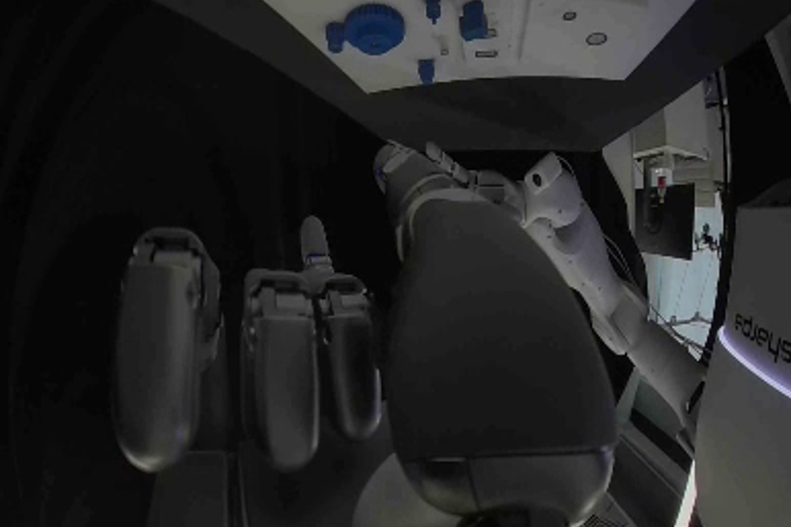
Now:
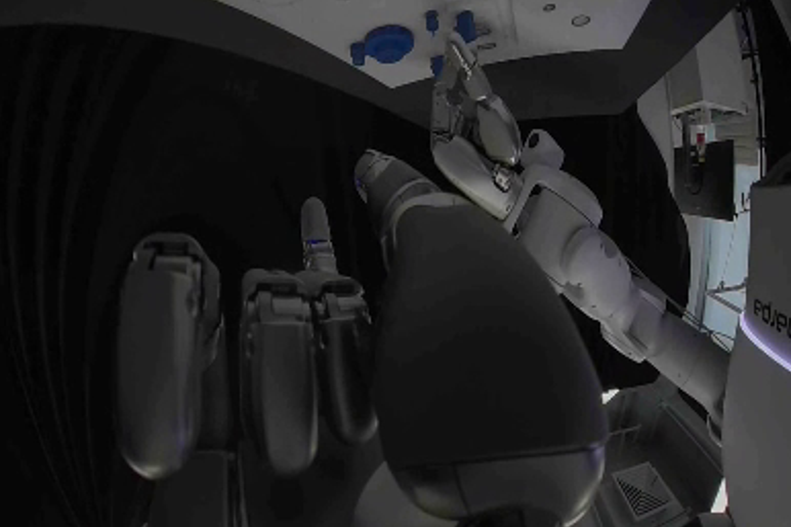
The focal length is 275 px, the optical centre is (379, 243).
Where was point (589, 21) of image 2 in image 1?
[604, 41]
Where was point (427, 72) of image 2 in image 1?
[412, 78]
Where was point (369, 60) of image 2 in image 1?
[348, 47]
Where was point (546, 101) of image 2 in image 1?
[526, 131]
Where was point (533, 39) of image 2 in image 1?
[538, 55]
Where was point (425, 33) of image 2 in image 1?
[422, 22]
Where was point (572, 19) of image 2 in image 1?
[588, 36]
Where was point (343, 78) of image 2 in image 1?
[310, 71]
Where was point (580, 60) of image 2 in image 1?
[577, 88]
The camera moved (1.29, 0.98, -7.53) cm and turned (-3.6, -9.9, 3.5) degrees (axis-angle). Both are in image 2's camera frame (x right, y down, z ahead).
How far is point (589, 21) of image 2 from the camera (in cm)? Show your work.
Same point in image 1: (604, 41)
Lens distortion: too large to triangulate
Depth ≈ 22.0 cm
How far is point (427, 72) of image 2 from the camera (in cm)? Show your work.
Same point in image 1: (412, 78)
Lens distortion: too large to triangulate
Depth ≈ 41.5 cm
